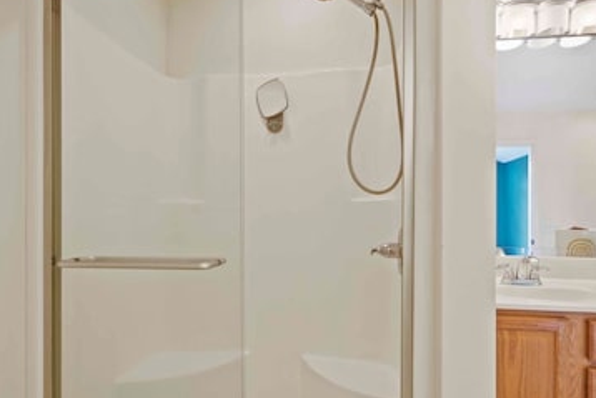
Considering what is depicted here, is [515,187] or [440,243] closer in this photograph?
[440,243]

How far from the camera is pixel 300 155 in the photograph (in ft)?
6.82

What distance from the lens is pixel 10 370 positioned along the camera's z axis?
52.3 inches

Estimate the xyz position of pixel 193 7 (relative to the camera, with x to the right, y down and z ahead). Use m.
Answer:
(-0.32, -0.59, 1.41)

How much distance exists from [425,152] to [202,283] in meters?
0.80

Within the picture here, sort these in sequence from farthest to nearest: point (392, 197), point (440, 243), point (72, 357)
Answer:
point (392, 197), point (72, 357), point (440, 243)

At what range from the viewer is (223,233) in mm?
1367

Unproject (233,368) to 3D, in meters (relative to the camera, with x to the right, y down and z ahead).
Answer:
(-0.20, 0.54, 1.34)

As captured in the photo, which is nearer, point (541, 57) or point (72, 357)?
point (72, 357)

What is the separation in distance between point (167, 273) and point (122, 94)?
61 cm

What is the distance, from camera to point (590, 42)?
6.64 ft

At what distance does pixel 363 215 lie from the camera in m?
2.01

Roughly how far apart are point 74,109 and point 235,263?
744 millimetres

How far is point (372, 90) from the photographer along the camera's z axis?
190cm

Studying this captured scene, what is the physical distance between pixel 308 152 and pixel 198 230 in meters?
0.85

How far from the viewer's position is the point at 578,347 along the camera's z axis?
4.81 ft

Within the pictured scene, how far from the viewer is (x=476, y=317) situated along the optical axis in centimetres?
113

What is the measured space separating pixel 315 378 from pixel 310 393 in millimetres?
65

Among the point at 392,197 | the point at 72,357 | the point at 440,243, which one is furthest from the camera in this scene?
the point at 392,197

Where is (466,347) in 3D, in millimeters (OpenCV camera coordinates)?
(455, 400, 1129)

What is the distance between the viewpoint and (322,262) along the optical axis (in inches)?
81.1

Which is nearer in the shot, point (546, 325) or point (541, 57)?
point (546, 325)

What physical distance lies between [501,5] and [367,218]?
1.16 meters
